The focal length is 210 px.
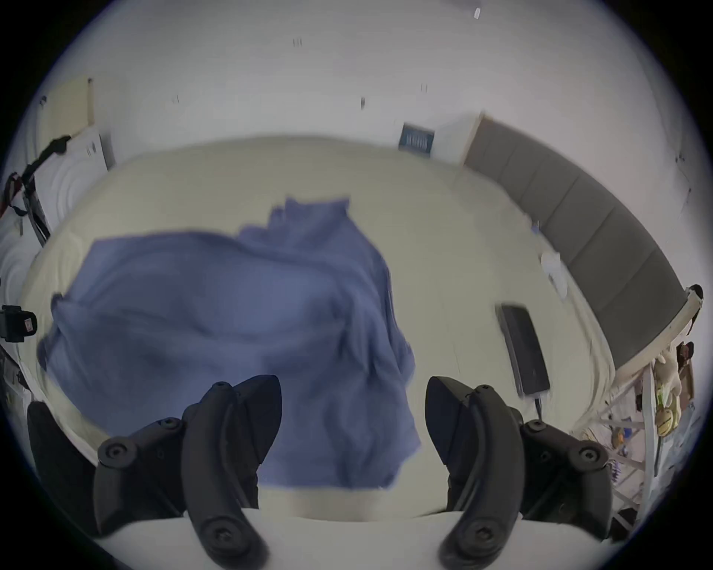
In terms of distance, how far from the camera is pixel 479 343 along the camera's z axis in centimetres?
26.3

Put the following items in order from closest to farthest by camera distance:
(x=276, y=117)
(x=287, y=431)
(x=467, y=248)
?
(x=287, y=431), (x=467, y=248), (x=276, y=117)

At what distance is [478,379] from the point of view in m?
0.23

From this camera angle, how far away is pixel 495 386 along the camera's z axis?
8.82 inches

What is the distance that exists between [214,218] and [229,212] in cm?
3.1

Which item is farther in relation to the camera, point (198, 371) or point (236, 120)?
point (236, 120)

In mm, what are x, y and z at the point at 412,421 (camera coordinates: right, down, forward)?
(57, 140, 183)

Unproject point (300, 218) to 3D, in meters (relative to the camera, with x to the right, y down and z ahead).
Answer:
(-0.095, -0.114, 0.338)

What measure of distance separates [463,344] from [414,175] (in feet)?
1.78

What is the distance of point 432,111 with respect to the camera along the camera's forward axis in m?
0.78

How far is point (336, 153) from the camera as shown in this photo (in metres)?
0.62

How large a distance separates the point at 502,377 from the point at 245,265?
391 mm

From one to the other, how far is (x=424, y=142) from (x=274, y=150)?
772 millimetres

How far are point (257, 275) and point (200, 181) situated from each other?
0.39 m

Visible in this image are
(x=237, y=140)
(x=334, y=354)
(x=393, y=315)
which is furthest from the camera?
(x=237, y=140)

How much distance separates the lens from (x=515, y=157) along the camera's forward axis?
57.0cm

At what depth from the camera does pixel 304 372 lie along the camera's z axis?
0.21 metres

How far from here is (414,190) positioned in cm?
50.6

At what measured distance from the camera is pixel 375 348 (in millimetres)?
223

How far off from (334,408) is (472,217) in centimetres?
52.1

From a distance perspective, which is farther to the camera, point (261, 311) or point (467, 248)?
point (467, 248)

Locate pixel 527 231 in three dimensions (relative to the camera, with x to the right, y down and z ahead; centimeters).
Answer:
(52.1, -16.5, 49.2)
